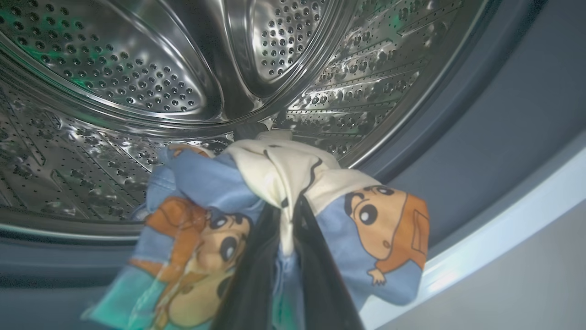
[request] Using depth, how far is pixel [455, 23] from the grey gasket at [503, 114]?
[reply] Best guess: 2.8 in.
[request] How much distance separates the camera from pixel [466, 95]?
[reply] It's about 4.9 in away.
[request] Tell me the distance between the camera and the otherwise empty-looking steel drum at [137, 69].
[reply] About 12.9 in.
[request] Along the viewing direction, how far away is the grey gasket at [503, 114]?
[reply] Roughly 4.2 in from the viewpoint.
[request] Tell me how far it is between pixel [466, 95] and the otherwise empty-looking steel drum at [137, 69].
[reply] Somewhere around 15.8 in.
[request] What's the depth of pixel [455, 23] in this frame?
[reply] It's roughly 5.3 in from the lens.
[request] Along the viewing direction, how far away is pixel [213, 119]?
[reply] Around 16.6 in.
